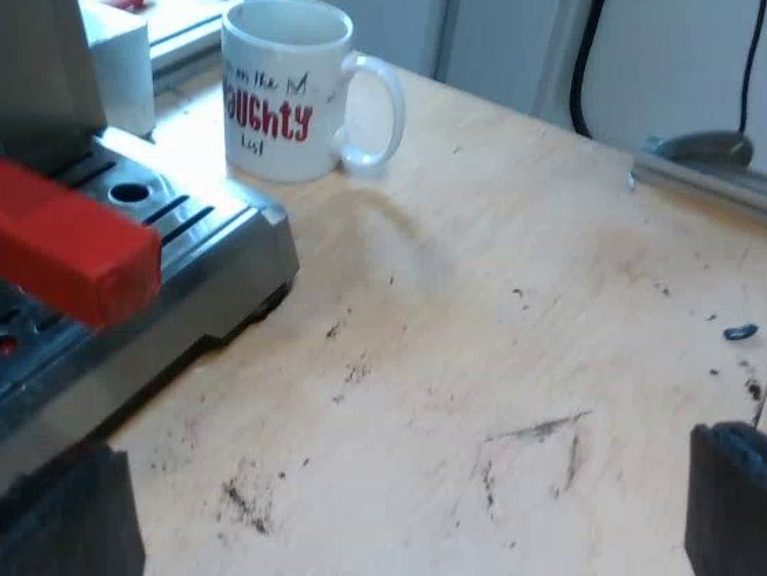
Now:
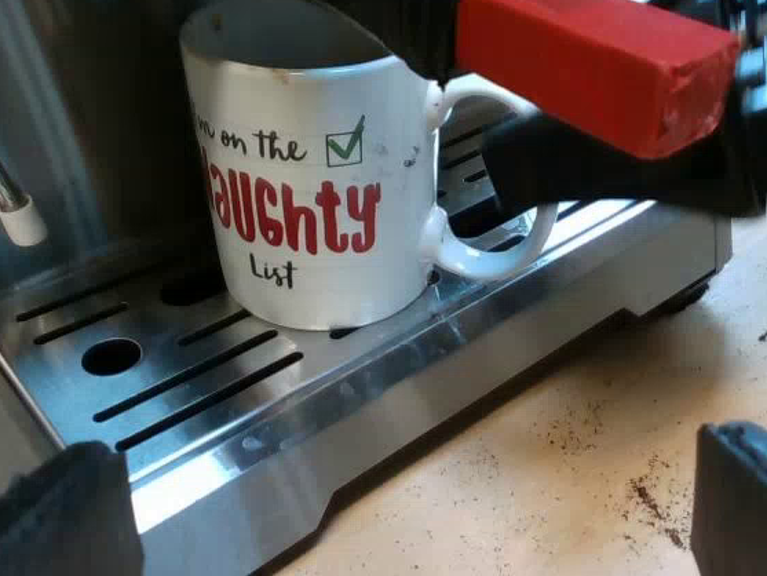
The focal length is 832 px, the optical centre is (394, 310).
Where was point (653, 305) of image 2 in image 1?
[233, 325]
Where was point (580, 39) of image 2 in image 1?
[31, 248]
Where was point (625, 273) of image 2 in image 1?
[202, 304]
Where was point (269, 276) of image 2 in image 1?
out of view
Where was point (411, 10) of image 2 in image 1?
out of view
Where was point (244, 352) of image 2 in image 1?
out of view
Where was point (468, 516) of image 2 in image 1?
hidden
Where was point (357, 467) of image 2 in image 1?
out of view
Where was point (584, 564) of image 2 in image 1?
[185, 569]
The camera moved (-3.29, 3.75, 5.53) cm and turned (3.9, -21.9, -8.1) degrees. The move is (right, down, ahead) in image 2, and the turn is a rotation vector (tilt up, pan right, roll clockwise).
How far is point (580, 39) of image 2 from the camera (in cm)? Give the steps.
In image 1: (31, 248)
Lens distortion: small
Without the rotation = (31, 248) rotated by (-3.9, 21.9, 8.1) degrees = (377, 283)
Shift in y = 283 - 39 = 244 px
Pixels from centre = 283 - 310 = -27 px
Depth = (focal length · move down - pixels from centre · move ahead) / shift = (832 · 3.75 - (-27) · 5.53) / 244 = (3120 - (-149.31)) / 244 = 3269.31 / 244 = 13.4 cm
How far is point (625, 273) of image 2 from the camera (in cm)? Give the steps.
In image 1: (202, 304)
Lens distortion: small
Without the rotation = (202, 304) rotated by (-3.9, 21.9, 8.1) degrees = (522, 357)
Shift in x = 522 - 625 = -103 px
Pixels from centre = 522 - 394 = 128 px
Depth = (focal length · move right - pixels from centre · move ahead) / shift = (832 · (-3.29) - 128 · 5.53) / (-103) = (-2737.28 - 707.84) / (-103) = -3445.12 / (-103) = 33.4 cm
